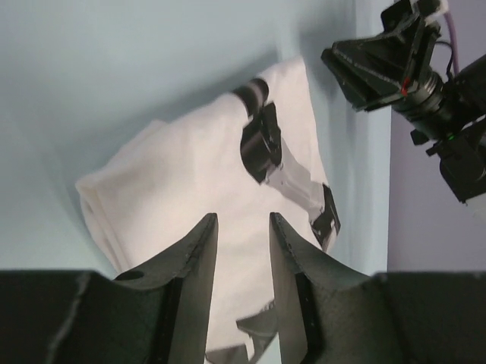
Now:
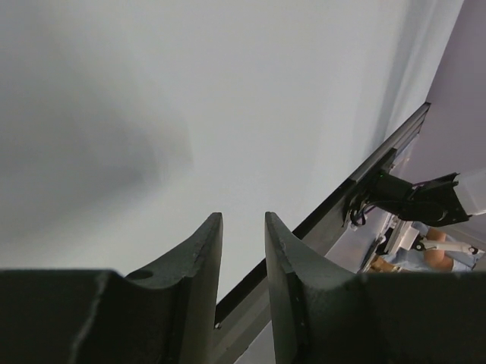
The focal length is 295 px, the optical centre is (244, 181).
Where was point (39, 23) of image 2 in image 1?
out of view
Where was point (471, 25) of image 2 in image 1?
[402, 233]
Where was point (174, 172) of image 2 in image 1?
out of view
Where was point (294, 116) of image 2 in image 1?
out of view
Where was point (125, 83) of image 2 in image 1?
out of view
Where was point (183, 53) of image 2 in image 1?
out of view
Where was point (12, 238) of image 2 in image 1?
out of view
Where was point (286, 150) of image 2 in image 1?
out of view
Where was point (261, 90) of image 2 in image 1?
out of view
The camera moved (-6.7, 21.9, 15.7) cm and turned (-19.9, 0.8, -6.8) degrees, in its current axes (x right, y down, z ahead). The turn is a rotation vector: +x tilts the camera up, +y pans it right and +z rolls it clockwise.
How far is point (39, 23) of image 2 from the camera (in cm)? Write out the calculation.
Match in image 1: out of view, so can't triangulate
Depth by eye ≈ 9.4 cm
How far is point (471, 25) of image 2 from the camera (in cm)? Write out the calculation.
Match in image 1: (402, 233)
Lens distortion: small
Corrected for the turn = (402, 233) rotated by (19.9, -0.8, 6.8) degrees = (394, 148)
Shift in y = 148 - 25 = 123 px
Pixels from centre = 148 - 181 = -33 px
Depth = (focal length × move down - pixels from centre × move ahead) / shift = (295 × 21.9 - (-33) × 15.7) / 123 = (6460.5 - (-518.1)) / 123 = 6978.6 / 123 = 56.7 cm
